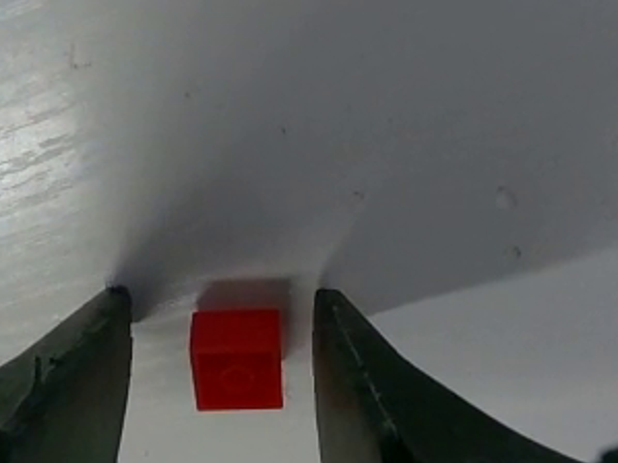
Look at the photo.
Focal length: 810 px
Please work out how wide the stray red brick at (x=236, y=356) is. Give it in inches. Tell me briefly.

In reality, the stray red brick at (x=236, y=356) is 0.6 in wide.

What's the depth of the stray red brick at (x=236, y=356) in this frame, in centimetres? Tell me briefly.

The stray red brick at (x=236, y=356) appears at a camera distance of 14.4 cm.

